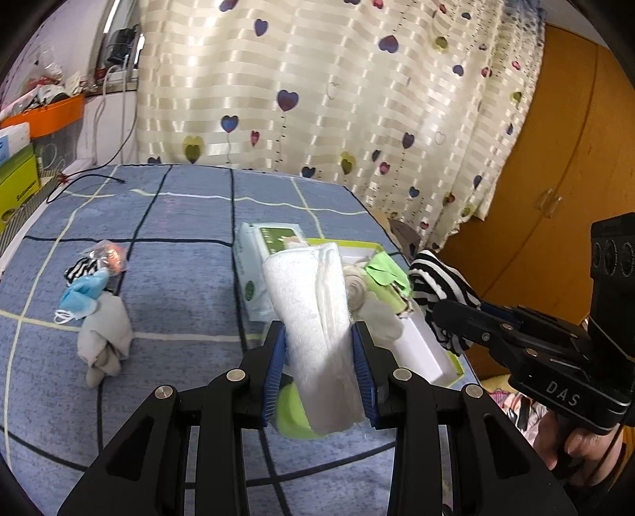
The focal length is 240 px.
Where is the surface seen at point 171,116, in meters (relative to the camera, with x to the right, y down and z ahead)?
(-0.361, -0.377, 0.447)

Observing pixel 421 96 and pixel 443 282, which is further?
pixel 421 96

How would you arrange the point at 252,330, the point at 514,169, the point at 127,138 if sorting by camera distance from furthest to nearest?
the point at 514,169
the point at 127,138
the point at 252,330

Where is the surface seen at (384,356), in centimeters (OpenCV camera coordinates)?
(2.7, 3.6, 8.9)

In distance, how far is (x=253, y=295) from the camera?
0.267m

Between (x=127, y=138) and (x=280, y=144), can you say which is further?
(x=280, y=144)

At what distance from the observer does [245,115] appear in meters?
0.520

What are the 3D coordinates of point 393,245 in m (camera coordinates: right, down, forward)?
(0.167, -0.044, 0.506)

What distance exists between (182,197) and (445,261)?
1.106 metres

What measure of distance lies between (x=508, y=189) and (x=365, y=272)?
892 millimetres

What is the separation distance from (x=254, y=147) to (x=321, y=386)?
2.190 ft

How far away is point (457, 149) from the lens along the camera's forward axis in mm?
727

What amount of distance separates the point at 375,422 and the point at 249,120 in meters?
0.669

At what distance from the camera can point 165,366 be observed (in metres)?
0.198

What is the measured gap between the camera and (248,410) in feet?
0.215

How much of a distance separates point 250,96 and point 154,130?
0.853ft

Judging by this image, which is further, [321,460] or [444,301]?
[321,460]

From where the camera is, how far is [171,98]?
0.415 m

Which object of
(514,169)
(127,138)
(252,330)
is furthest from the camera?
(514,169)

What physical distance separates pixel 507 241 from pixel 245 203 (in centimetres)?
98.9

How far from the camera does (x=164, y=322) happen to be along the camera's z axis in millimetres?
231

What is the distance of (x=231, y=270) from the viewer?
0.323 metres

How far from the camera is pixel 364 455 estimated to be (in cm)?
19.0
